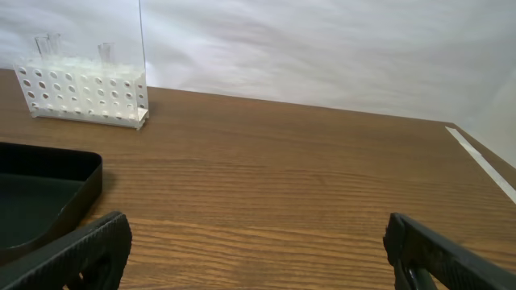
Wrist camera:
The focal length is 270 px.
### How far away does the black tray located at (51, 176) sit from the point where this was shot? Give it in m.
Depth: 0.326 metres.

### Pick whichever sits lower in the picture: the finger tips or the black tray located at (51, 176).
In the picture, the finger tips appear lower than the black tray located at (51, 176).

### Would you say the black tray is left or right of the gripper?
Easy: left.

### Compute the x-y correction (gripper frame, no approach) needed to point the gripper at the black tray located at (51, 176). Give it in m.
Move the gripper 0.259 metres to the left and 0.113 metres down.

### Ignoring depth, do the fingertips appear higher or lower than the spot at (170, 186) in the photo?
In the photo, the fingertips appear lower than the spot at (170, 186).

